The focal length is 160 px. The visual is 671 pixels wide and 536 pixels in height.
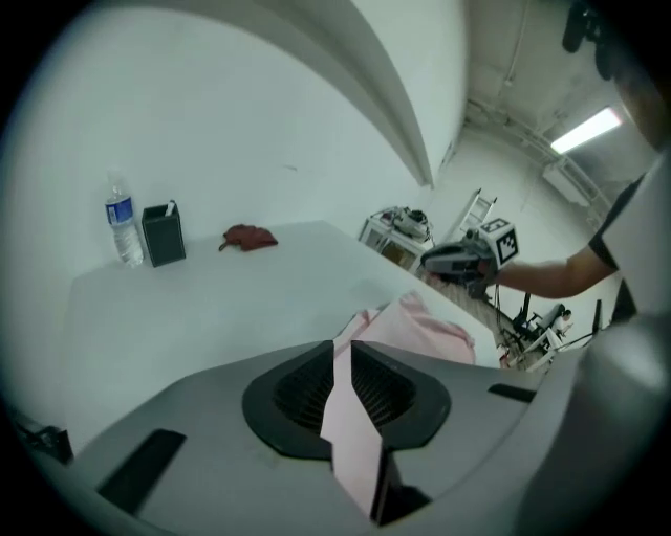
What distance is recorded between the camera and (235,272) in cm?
34.1

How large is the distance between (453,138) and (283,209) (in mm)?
2887

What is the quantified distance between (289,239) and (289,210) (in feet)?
0.478

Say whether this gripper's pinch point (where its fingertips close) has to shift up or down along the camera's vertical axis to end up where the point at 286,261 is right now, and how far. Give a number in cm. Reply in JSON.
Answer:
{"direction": "up", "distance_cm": 6.8}

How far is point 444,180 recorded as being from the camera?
2.571 meters

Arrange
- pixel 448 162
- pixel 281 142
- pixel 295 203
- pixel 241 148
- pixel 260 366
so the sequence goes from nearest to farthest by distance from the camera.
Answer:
pixel 260 366, pixel 241 148, pixel 281 142, pixel 295 203, pixel 448 162

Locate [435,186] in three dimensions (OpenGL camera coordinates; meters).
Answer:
(1.888, 1.571, -2.641)

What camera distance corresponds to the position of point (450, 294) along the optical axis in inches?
96.48

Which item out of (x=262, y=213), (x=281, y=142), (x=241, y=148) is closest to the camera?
(x=241, y=148)

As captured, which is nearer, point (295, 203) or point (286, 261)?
point (286, 261)

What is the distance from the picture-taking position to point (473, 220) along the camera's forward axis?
8.037 ft

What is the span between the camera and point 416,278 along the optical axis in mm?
646

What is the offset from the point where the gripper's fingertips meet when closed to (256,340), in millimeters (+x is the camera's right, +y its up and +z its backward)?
(-149, -73, -125)

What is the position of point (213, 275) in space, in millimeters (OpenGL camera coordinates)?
(-291, -22, -307)

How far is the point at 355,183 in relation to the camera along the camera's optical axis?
2.845 ft

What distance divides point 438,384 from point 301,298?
12.82 inches

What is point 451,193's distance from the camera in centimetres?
256.5

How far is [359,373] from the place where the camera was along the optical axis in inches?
3.69

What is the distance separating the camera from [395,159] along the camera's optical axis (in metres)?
1.061

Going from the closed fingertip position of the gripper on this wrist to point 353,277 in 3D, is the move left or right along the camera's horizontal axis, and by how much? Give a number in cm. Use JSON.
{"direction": "right", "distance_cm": 3.7}

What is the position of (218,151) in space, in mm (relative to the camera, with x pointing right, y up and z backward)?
(-305, 291, -286)

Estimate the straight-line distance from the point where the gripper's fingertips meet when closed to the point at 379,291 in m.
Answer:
0.393

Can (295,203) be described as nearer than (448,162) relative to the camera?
Yes

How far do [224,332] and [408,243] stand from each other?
1.223 m

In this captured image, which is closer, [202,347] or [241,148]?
[202,347]

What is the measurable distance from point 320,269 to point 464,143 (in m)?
3.817

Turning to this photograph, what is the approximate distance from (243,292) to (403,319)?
390mm
